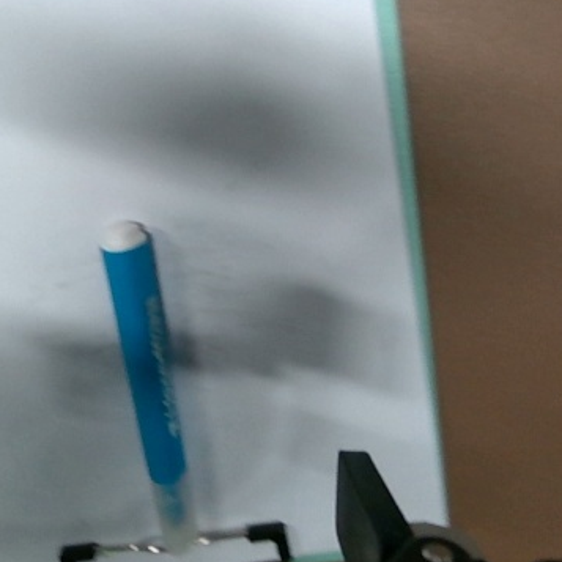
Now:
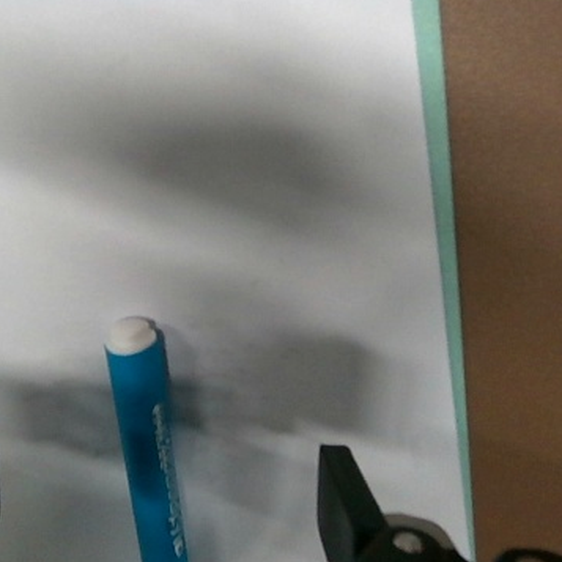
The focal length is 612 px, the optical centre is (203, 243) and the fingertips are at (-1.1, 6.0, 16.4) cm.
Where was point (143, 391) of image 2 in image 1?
[135, 285]
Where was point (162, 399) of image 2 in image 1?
[153, 292]
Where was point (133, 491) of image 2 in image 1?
[132, 387]
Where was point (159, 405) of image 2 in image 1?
[151, 298]
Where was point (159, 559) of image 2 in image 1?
[157, 441]
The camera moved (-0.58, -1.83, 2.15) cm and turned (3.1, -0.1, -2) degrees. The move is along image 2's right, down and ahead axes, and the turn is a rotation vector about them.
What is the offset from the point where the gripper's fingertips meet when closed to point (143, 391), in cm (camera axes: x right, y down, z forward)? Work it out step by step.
Same point in image 1: (135, 285)
Lens distortion: small
Without the rotation = (135, 285) rotated by (-3.1, 0.1, 2) degrees = (134, 316)
Disparity in y = 316 - 391 = -75 px
Pixels from centre = 316 - 243 = 73 px
Depth = (focal length · move down - pixels from centre · move ahead) / disparity = (612 · (-1.83) - 73 · 2.15) / (-75) = (-1119.96 - 156.95) / (-75) = -1276.91 / (-75) = 17.0 cm
Right of the camera = (x - centre x) · depth / focal length = (143 - 203) · 17.0 / 612 = -1.7 cm
Down from the camera = (y - centre y) · depth / focal length = (391 - 243) · 17.0 / 612 = 4.1 cm
Offset = (right, down, depth) - fingertips = (-1.7, 4.1, 17.0) - (-1.1, 6.0, 16.4) = (-0.6, -1.9, 0.6) cm
Between the fingers? maybe
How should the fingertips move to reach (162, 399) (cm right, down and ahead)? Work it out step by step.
Same point in image 1: (153, 292)
Lens distortion: small
Without the rotation = (153, 292) rotated by (-3.1, 0.1, 2) degrees = (152, 324)
Disparity in y = 324 - 399 = -75 px
Pixels from centre = 324 - 243 = 81 px
Depth = (focal length · move down - pixels from centre · move ahead) / disparity = (612 · (-1.83) - 81 · 2.15) / (-75) = (-1119.96 - 174.15) / (-75) = -1294.11 / (-75) = 17.3 cm
Right of the camera = (x - centre x) · depth / focal length = (162 - 203) · 17.3 / 612 = -1.2 cm
Down from the camera = (y - centre y) · depth / focal length = (399 - 243) · 17.3 / 612 = 4.4 cm
Offset = (right, down, depth) - fingertips = (-1.2, 4.4, 17.3) - (-1.1, 6.0, 16.4) = (-0.1, -1.6, 0.9) cm
Between the fingers? maybe
